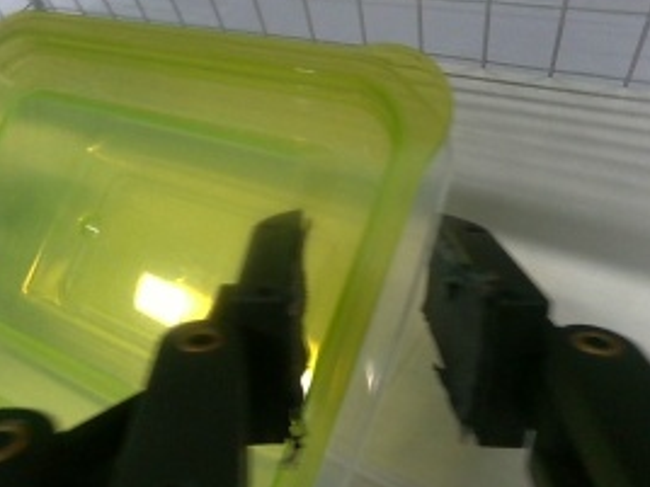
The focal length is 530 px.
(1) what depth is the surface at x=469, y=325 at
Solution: Around 0.080 m.
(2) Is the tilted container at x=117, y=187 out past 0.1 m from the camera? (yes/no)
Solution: Yes.
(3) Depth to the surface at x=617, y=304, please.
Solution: Close to 0.146 m.
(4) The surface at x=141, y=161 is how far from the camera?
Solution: It's about 0.163 m away.
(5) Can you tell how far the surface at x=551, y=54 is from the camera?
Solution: It's about 0.206 m away.
